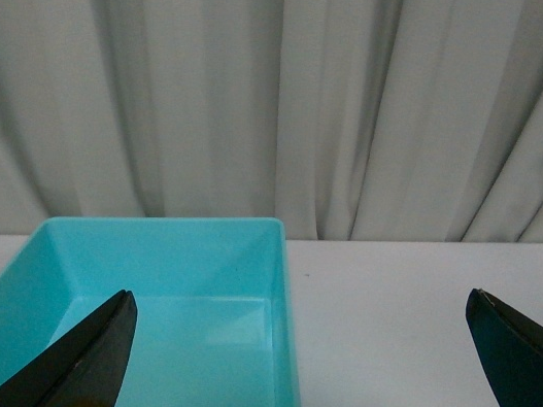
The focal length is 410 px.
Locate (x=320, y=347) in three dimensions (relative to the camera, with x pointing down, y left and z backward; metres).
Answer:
(0.142, -0.049, -0.405)

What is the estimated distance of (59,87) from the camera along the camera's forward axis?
43.0cm

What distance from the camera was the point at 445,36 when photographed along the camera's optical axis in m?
0.411

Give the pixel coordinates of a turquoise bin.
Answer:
(176, 253)

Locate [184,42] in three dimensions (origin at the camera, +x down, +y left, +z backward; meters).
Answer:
(-0.163, 0.088, -0.414)

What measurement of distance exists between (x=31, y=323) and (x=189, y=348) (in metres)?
0.148

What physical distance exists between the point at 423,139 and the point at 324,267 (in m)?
0.190

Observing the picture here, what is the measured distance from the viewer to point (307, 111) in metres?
0.448

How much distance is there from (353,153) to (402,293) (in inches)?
6.76

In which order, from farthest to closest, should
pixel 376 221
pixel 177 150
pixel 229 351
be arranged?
1. pixel 376 221
2. pixel 177 150
3. pixel 229 351

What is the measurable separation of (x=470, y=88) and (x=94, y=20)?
1.279 ft

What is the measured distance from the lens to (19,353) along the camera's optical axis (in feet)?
1.142

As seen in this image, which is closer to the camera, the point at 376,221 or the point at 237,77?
the point at 237,77

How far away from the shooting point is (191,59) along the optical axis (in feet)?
1.386

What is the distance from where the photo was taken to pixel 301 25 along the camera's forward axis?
0.401 m

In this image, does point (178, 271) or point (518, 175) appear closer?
point (178, 271)

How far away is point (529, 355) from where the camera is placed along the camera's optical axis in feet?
0.267

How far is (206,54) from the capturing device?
42.2 centimetres
